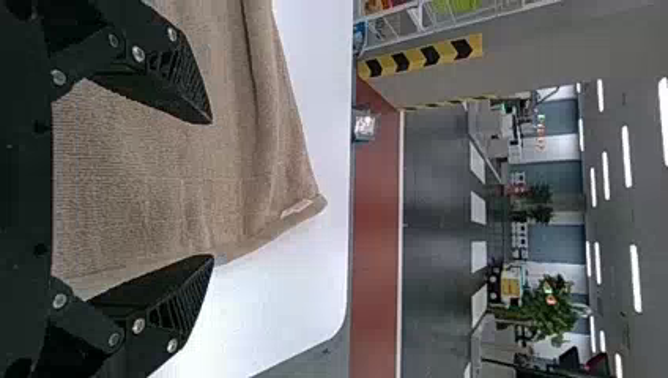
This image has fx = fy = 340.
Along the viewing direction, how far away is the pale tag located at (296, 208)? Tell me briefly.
The camera sees the pale tag located at (296, 208) at a depth of 0.367 m.
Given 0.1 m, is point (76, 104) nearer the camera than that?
No
